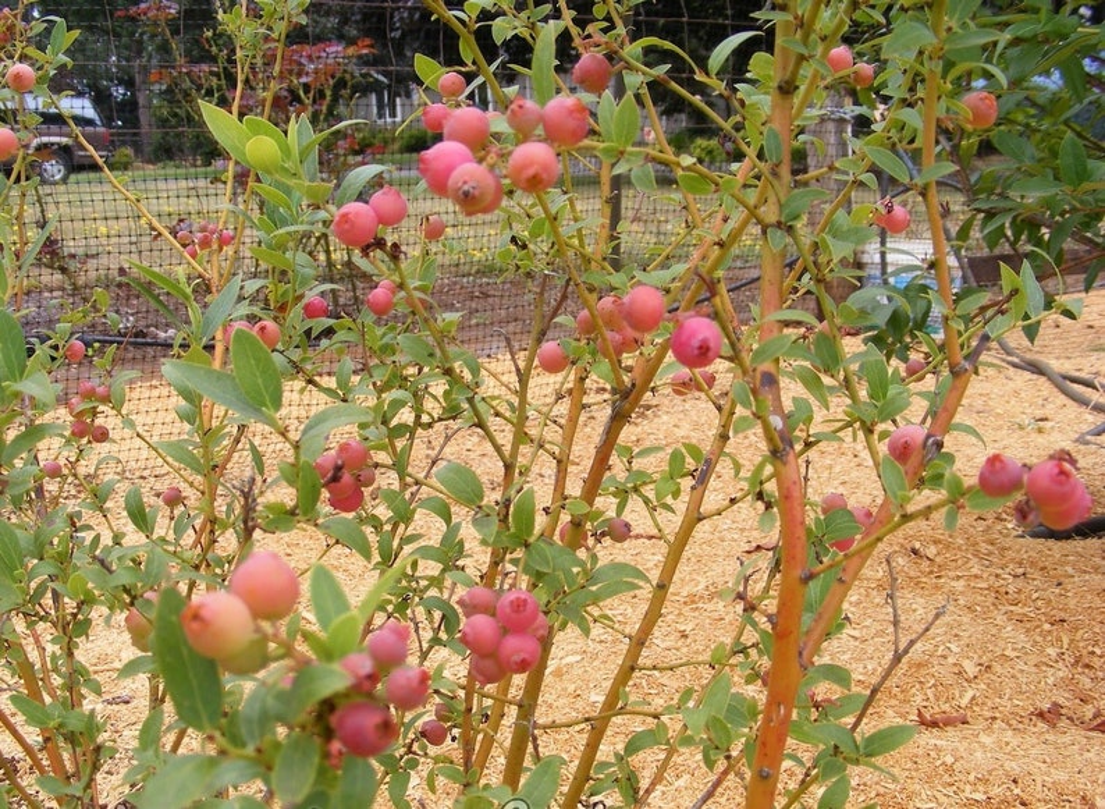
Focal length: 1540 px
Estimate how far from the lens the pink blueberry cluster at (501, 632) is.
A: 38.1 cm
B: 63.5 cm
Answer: A: 38.1 cm
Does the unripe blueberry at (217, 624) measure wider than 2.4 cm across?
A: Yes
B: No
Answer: B: No
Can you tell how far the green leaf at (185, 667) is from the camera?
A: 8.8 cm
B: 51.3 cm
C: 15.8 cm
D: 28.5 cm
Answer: D: 28.5 cm
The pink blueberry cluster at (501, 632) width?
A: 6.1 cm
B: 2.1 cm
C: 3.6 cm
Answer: B: 2.1 cm
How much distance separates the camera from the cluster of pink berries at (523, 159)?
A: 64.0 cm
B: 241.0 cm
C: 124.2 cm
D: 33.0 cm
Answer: D: 33.0 cm
